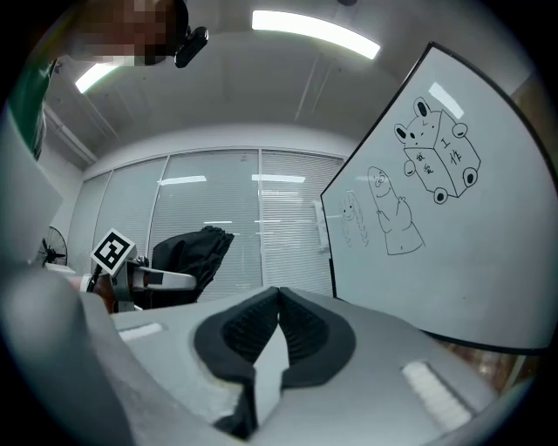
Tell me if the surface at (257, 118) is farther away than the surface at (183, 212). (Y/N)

Y

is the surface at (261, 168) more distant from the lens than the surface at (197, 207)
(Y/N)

Y

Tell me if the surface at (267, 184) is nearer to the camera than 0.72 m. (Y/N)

N

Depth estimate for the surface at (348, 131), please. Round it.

1.9 m

